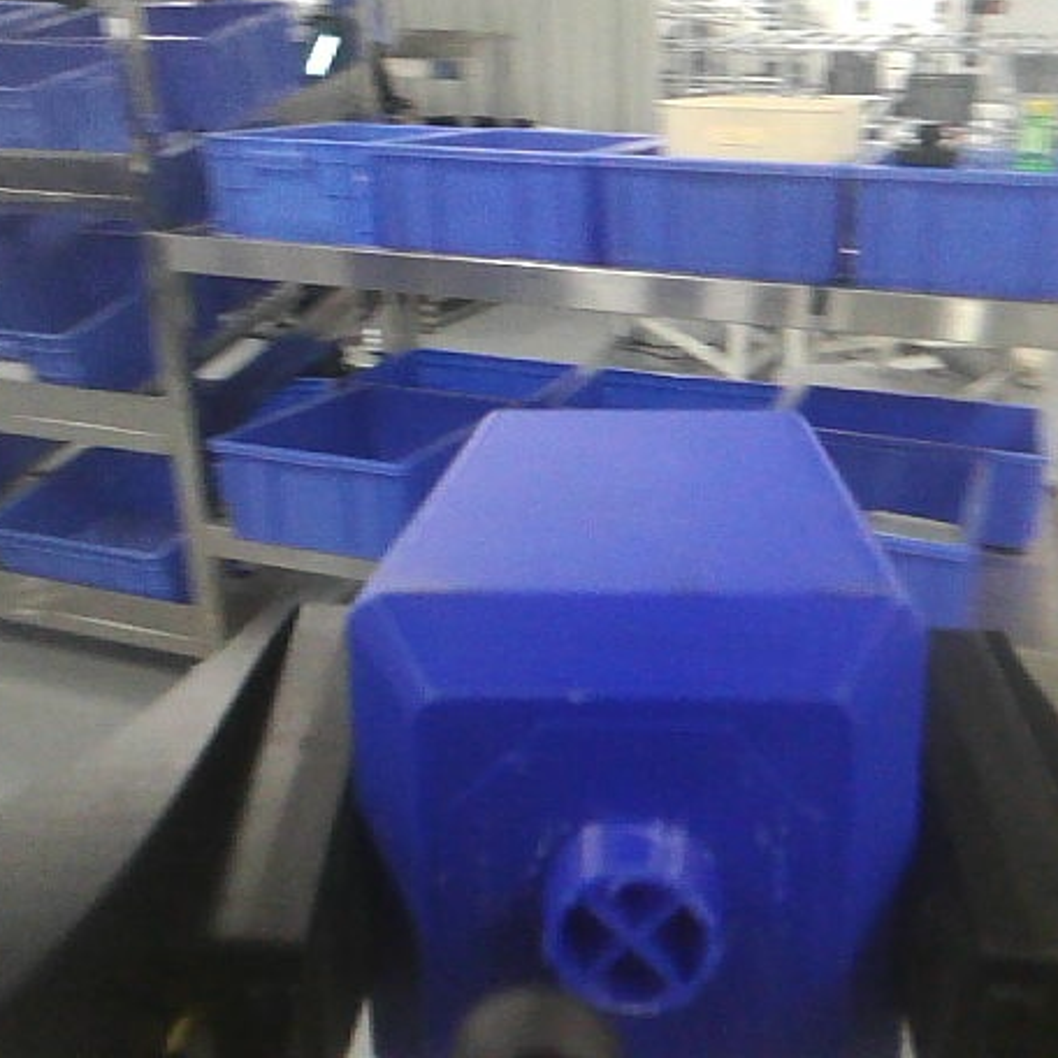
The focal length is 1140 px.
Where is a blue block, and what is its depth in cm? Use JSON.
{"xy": [636, 641], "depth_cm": 8.3}
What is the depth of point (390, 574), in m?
0.092
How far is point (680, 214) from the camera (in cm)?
161.4
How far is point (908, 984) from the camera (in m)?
0.090
